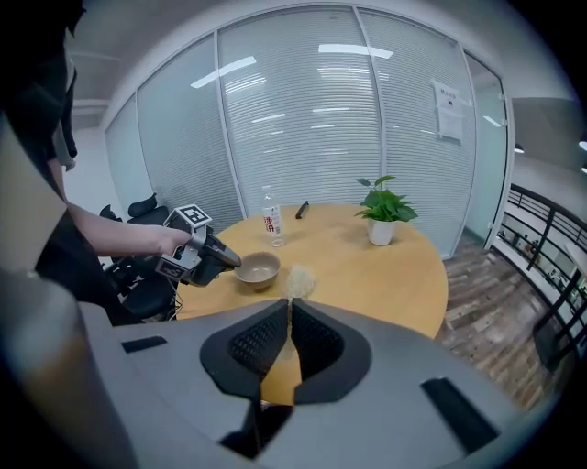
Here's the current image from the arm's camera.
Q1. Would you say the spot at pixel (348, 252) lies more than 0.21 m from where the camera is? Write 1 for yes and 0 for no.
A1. 1

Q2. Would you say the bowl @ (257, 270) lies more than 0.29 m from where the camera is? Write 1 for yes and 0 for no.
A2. 1

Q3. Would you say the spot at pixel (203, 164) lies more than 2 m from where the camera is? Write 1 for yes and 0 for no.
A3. 0

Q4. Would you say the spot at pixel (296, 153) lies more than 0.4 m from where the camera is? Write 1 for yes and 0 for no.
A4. 1

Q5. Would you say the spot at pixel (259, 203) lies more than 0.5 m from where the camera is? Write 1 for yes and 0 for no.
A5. 1

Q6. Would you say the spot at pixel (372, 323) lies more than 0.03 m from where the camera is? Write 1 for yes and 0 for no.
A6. 1

